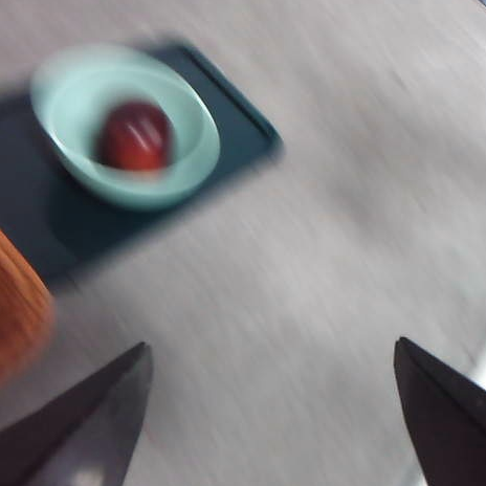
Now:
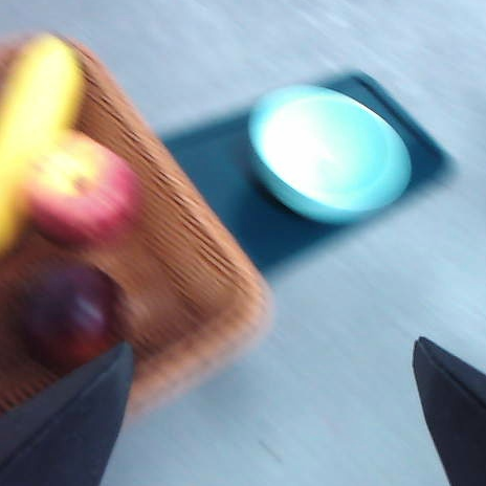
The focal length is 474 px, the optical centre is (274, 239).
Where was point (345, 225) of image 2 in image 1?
[166, 211]
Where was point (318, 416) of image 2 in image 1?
hidden
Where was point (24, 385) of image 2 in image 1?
out of view
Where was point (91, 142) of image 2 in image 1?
out of view
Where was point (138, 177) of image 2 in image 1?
out of view
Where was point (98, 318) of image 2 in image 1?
out of view
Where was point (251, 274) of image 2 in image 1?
[35, 279]
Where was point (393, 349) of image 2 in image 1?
[222, 337]
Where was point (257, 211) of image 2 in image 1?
[62, 202]
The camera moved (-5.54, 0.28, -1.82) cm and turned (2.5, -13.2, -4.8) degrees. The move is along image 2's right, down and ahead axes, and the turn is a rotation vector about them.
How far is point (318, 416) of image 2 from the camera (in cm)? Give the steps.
Same point in image 1: hidden, so can't triangulate
Estimated depth ≈ 32.8 cm
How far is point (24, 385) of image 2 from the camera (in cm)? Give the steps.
Same point in image 1: out of view, so can't triangulate
Estimated depth ≈ 28.9 cm
